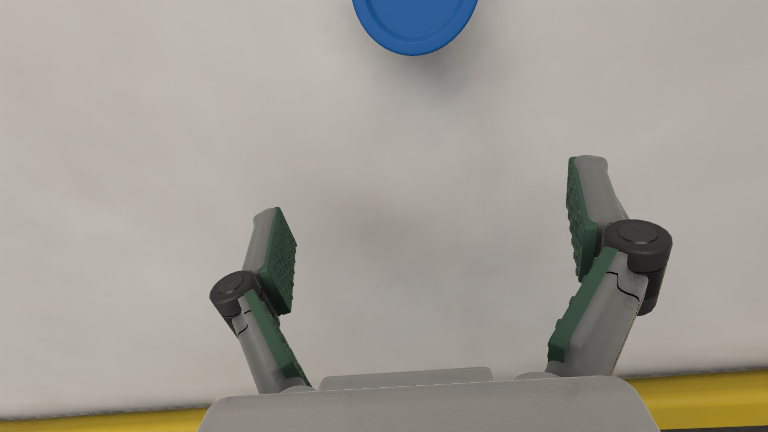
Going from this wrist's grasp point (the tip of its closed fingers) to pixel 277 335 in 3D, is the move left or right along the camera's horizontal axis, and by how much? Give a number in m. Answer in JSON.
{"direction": "left", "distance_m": 0.045}

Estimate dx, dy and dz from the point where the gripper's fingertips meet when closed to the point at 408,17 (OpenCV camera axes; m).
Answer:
(-0.006, -0.073, -0.027)

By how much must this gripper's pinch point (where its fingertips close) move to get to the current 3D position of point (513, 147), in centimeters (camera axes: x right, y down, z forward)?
(6.7, -4.0, 5.8)

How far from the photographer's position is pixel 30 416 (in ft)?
1.602

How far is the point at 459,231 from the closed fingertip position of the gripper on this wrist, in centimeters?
10.6

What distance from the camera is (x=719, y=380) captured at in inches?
12.06

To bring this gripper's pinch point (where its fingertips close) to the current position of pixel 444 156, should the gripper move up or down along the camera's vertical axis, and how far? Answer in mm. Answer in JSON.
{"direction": "up", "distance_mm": 35}

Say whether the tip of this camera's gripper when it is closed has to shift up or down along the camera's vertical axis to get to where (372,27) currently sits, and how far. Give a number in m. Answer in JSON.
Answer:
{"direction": "up", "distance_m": 0.070}

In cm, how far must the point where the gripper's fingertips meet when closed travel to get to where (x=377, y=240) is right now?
11.1

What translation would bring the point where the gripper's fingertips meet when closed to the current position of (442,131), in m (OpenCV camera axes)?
(0.021, -0.049, 0.056)

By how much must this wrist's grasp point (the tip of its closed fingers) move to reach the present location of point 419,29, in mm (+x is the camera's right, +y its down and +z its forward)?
(-2, -69, -25)

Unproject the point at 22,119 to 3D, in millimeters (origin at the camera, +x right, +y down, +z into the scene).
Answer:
(-247, -66, 231)

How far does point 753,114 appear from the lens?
0.635 feet

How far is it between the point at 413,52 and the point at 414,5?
16 mm

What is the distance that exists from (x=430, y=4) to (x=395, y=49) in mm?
20

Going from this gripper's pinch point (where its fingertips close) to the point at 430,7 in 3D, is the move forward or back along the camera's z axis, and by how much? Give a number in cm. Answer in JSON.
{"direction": "back", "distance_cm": 2.9}

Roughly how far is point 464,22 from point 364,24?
0.038 meters

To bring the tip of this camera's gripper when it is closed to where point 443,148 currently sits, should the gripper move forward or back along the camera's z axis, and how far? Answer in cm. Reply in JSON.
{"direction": "forward", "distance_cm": 6.2}

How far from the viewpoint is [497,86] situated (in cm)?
19.6

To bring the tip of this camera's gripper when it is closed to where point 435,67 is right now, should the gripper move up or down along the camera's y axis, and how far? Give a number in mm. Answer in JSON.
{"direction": "up", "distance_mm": 81}
